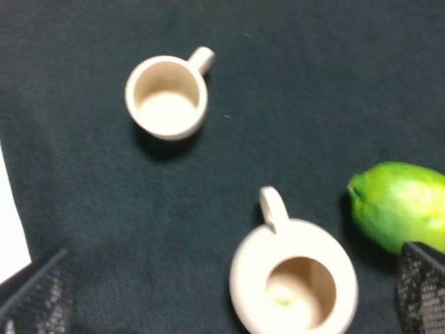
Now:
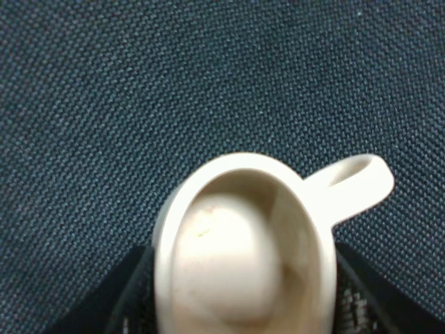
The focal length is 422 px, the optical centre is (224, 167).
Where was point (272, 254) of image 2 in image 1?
[185, 96]
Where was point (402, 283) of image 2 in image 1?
on the gripper
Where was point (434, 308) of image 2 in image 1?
on the gripper
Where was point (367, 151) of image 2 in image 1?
[220, 61]
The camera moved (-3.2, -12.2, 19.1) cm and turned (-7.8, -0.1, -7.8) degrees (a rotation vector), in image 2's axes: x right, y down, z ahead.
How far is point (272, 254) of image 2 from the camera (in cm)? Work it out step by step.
Same point in image 1: (185, 96)
Lens distortion: small
With the camera's turn undone = (185, 96) rotated by (7.8, 0.1, 7.8) degrees = (199, 31)
Disparity in y = 31 - 254 = -223 px
Pixels from centre = 31 - 167 = -136 px
Depth = (focal length × move down - pixels from centre × move ahead) / disparity = (422 × (-12.2) - (-136) × 19.1) / (-223) = (-5148.4 - (-2597.6)) / (-223) = -2550.8 / (-223) = 11.4 cm
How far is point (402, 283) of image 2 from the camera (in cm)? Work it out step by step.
Same point in image 1: it moves with the camera, so can't triangulate
Depth by eye ≈ 10.3 cm
